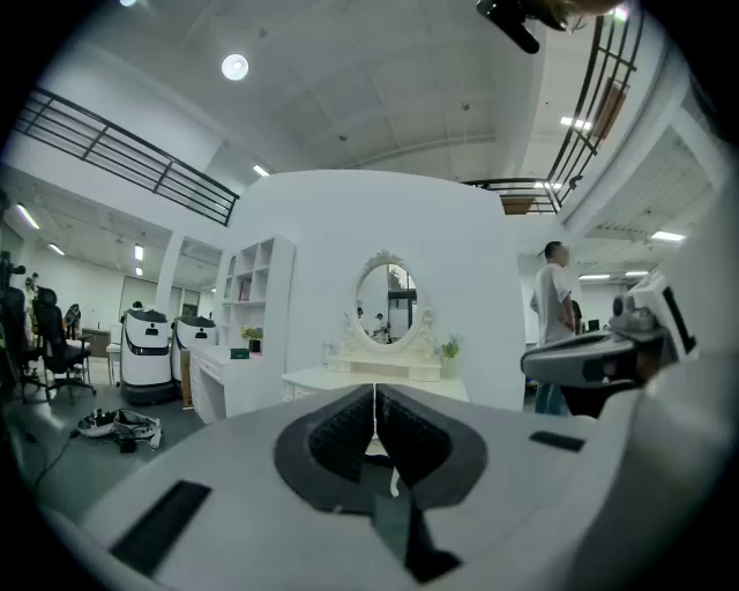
Operator: Give me the direct distance from the surface at x=443, y=316 to the surface at x=226, y=244. Report lengths in m. Reply in plain English.
Robot: Close to 3.63m.
Operator: Measure the straight-line distance from the surface at x=506, y=284 to the surface at x=318, y=152. Report lengths in m. Reply in plain English.
Robot: I'd say 5.94m.
Operator: Find any table. Give the pixel, then the depth in m. Answer "missing" if you can't see it.
Robot: x=377, y=378, 0.99m
